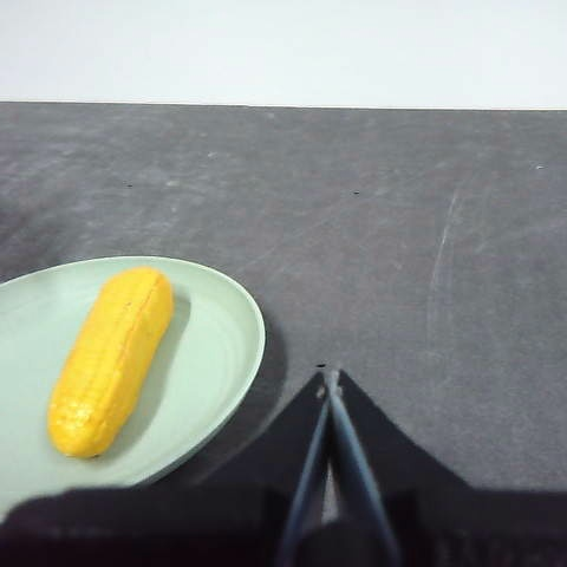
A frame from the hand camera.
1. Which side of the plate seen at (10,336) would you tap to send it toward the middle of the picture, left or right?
left
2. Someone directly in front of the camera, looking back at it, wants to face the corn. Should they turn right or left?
right
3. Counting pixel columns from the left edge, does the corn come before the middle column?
yes
